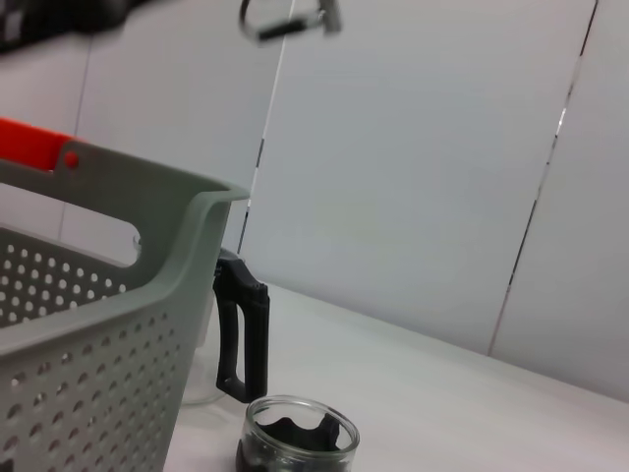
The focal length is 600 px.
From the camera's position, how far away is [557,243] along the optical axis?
0.79 m

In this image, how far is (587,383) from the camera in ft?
2.61

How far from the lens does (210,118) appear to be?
82.6 centimetres

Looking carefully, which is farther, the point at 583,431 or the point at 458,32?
the point at 458,32

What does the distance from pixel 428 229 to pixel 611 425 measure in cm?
32.2

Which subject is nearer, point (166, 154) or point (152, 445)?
point (152, 445)

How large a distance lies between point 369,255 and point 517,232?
0.20m

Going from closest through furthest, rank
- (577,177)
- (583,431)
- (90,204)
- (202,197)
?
(202,197), (90,204), (583,431), (577,177)

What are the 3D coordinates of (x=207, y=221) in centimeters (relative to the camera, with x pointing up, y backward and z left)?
(0.8, -25.2, 4.2)

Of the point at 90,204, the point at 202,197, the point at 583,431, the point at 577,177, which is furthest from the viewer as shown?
the point at 577,177

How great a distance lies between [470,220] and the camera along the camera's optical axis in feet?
2.67

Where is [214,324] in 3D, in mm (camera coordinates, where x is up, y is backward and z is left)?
(-93, -661, 103)

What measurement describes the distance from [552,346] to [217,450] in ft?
1.78

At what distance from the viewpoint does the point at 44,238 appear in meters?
0.37

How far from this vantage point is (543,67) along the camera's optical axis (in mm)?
767

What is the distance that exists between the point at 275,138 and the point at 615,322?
521 millimetres

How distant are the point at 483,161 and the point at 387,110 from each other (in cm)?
14.6

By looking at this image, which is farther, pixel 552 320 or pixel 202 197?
pixel 552 320

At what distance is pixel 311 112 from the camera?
86.0 cm

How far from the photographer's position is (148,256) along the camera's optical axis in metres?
0.34

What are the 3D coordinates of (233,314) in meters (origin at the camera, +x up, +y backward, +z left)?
(-0.058, -0.468, 0.059)

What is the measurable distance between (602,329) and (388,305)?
0.912ft

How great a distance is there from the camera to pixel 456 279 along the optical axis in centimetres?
83.0
